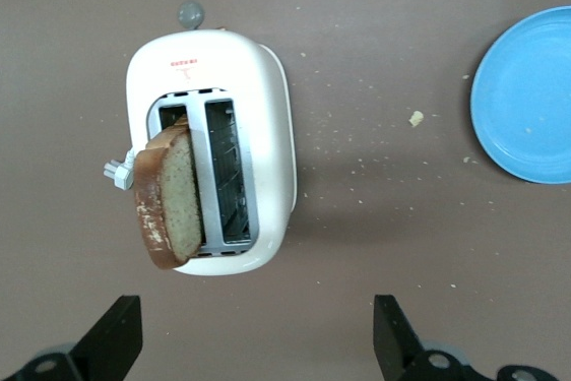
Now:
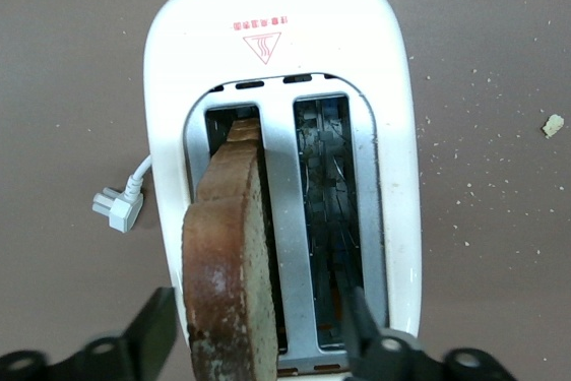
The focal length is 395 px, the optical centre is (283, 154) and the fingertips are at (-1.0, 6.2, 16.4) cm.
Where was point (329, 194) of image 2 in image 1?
[229, 156]
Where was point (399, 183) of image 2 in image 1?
[261, 146]
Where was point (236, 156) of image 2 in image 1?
[171, 132]
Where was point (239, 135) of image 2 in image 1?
[181, 122]
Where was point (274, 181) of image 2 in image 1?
[196, 146]
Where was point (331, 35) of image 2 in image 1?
[221, 67]
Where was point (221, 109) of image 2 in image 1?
[167, 107]
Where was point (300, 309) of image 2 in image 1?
[212, 220]
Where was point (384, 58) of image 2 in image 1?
[249, 79]
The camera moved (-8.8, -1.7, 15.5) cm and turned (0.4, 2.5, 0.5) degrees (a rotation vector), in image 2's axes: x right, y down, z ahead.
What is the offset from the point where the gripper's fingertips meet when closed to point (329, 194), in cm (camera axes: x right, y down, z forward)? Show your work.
Match in image 1: (229, 156)
Lens distortion: small
Without the rotation = (229, 156) rotated by (-0.4, -2.5, -0.5) degrees = (211, 159)
Disparity in x = 211 - 329 = -118 px
Pixels from centre = 211 - 283 = -72 px
Depth = (focal length · move right - pixels from centre · move ahead) / disparity = (395 · (-8.8) - (-72) · 15.5) / (-118) = (-3476 - (-1116)) / (-118) = -2360 / (-118) = 20.0 cm
Right of the camera = (x - centre x) · depth / focal length = (329 - 283) · 20.0 / 395 = 2.3 cm
Down from the camera = (y - centre y) · depth / focal length = (194 - 154) · 20.0 / 395 = 2.0 cm
From the fingertips = (right, down, depth) - fingertips = (2.3, 2.0, 20.0) - (-1.0, 6.2, 16.4) = (3.3, -4.2, 3.6) cm
Would closing now pinch that exact spot? no
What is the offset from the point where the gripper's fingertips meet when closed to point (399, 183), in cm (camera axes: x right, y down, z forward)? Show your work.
Match in image 1: (261, 146)
Lens distortion: small
Without the rotation = (261, 146) rotated by (-0.4, -2.5, -0.5) degrees = (244, 149)
Disparity in x = 244 - 399 = -155 px
Pixels from centre = 244 - 283 = -39 px
Depth = (focal length · move right - pixels from centre · move ahead) / disparity = (395 · (-8.8) - (-39) · 15.5) / (-155) = (-3476 - (-604.5)) / (-155) = -2871.5 / (-155) = 18.5 cm
Right of the camera = (x - centre x) · depth / focal length = (399 - 283) · 18.5 / 395 = 5.4 cm
Down from the camera = (y - centre y) · depth / focal length = (183 - 154) · 18.5 / 395 = 1.4 cm
From the fingertips = (right, down, depth) - fingertips = (5.4, 1.4, 18.5) - (-1.0, 6.2, 16.4) = (6.4, -4.8, 2.1) cm
Would closing now pinch that exact spot? no
